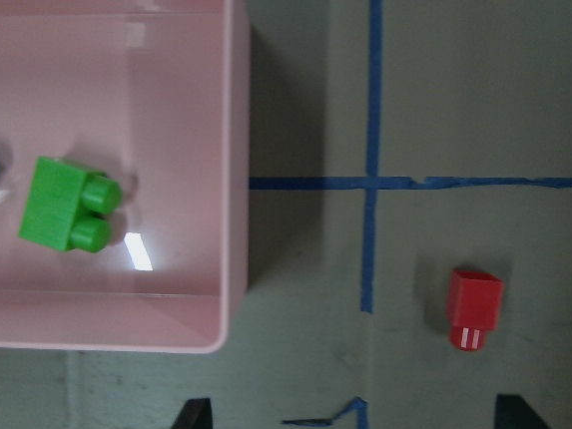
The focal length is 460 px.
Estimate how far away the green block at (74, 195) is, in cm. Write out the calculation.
Actual size ≈ 6.4 cm
Endpoints: (61, 249), (82, 166)
Size in pixels = √((82 − 61)² + (249 − 166)²) = 86 px
Depth = focal length × actual size / size in pixels = 460 × 6.4 / 86 = 34.2 cm
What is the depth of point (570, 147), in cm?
34.9
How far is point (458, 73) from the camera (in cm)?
34.6
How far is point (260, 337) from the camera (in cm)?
37.9
